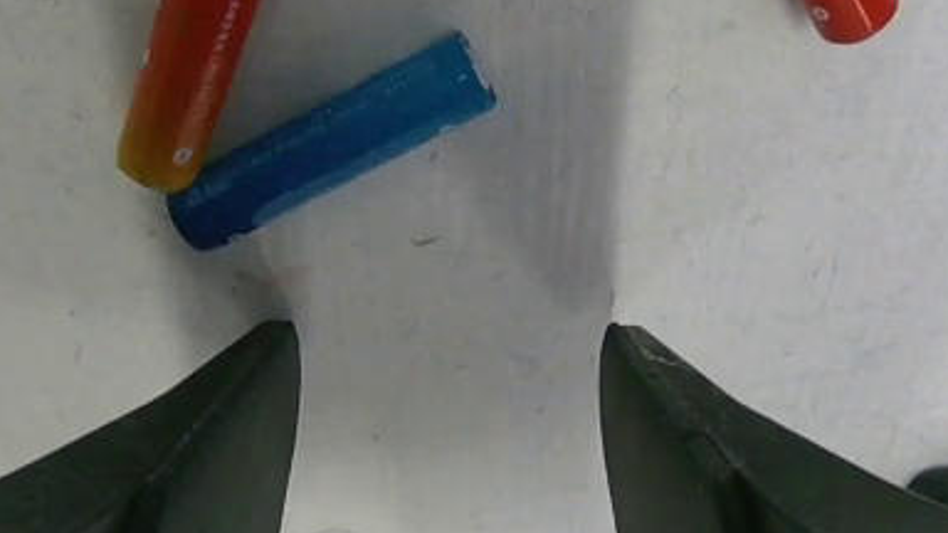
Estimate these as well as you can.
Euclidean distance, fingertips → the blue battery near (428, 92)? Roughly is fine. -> The fingertips are 5 centimeters from the blue battery near (428, 92).
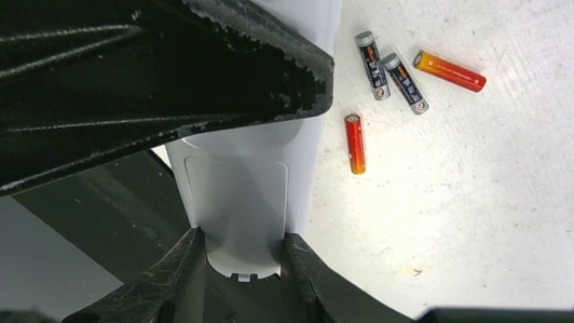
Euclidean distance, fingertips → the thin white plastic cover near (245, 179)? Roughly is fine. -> The fingertips are 4 centimeters from the thin white plastic cover near (245, 179).
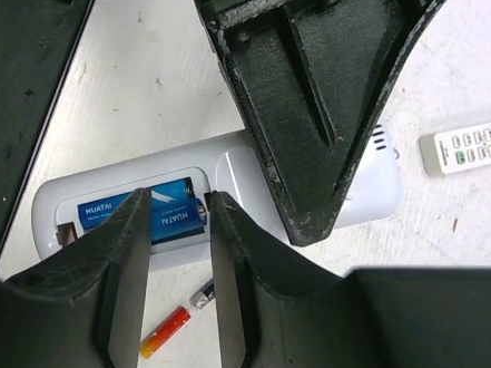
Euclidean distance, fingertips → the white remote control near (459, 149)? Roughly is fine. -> The fingertips are 31 centimeters from the white remote control near (459, 149).
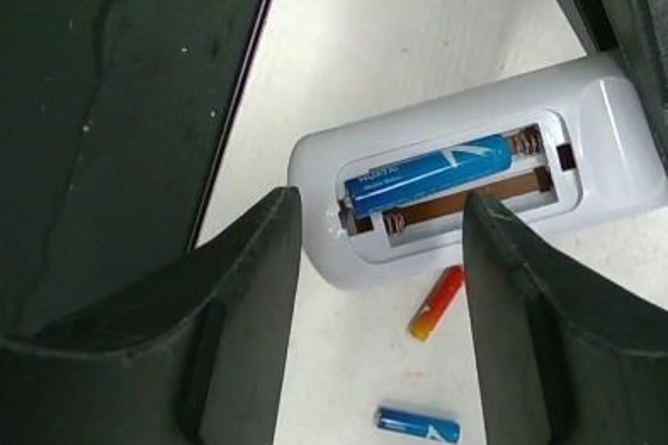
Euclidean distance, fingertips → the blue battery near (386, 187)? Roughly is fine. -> The fingertips are 2 centimeters from the blue battery near (386, 187).
